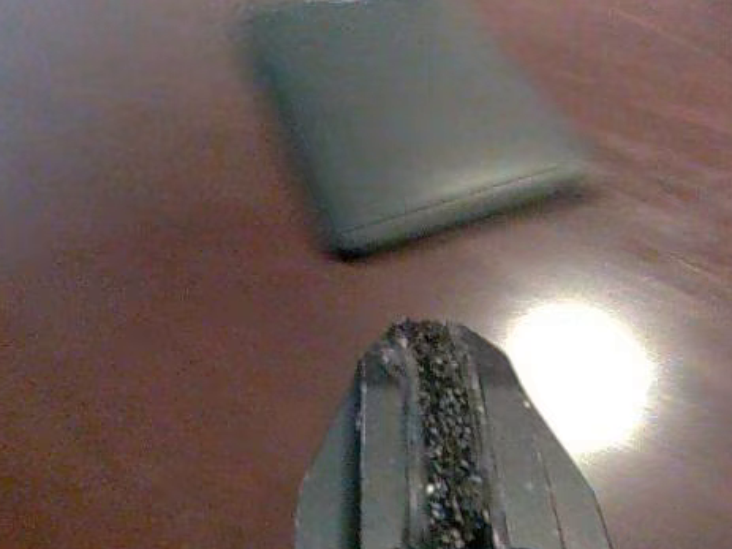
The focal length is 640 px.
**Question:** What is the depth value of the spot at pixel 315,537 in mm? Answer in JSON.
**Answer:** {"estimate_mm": 65}

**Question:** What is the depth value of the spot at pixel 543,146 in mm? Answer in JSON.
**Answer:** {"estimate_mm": 147}

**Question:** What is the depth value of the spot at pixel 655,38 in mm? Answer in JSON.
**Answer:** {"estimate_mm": 171}

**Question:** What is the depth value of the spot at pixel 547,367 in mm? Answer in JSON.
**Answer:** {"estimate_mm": 117}

